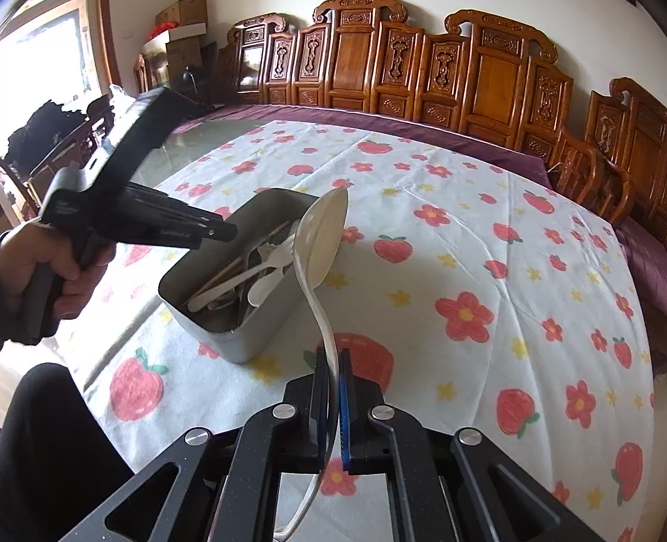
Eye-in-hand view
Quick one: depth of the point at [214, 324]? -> It's about 27.4 centimeters away.
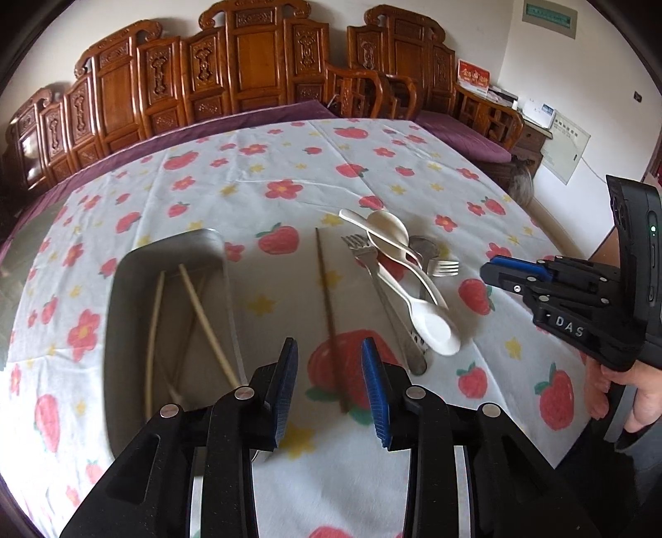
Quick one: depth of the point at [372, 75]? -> It's about 59.8 centimeters away.
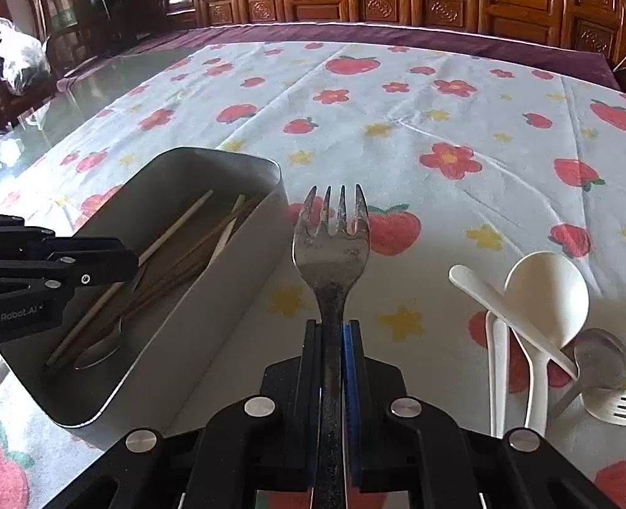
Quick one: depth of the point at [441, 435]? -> It's about 6.9 centimeters away.
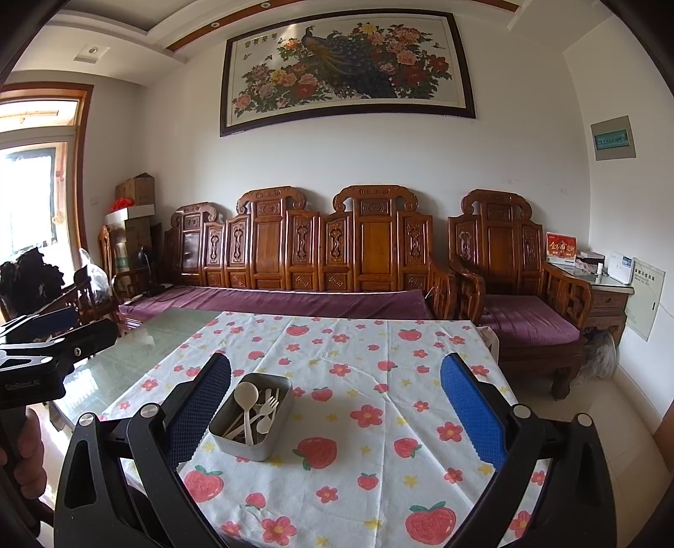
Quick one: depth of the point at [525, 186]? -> It's about 129.2 centimeters away.
